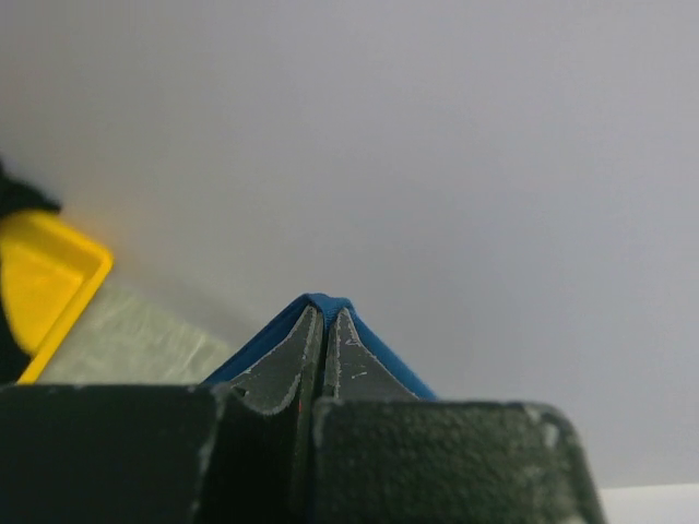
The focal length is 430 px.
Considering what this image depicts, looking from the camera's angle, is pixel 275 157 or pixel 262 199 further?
pixel 262 199

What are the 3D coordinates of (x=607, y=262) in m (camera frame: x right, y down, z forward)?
(0.249, -0.002, 0.406)

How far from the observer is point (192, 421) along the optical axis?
1.28 inches

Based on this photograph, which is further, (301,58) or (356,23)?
(301,58)

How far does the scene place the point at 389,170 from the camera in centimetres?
37.2

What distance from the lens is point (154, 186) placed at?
0.43 meters

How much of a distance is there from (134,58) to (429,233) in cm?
29.4

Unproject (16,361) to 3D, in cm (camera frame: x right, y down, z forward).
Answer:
(-34.4, 10.1, 43.9)

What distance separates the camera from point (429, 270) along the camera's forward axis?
45.6 centimetres

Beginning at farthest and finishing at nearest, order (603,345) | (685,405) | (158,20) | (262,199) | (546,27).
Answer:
1. (685,405)
2. (603,345)
3. (262,199)
4. (158,20)
5. (546,27)

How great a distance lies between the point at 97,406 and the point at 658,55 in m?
0.35

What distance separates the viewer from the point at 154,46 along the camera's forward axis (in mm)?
327

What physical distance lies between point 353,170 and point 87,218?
1.069ft

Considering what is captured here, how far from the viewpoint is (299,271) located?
1.616 feet

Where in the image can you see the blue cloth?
(323,302)

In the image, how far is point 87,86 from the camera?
36.4 centimetres

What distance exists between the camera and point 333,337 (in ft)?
0.37

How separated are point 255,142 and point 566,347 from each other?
42.8 centimetres
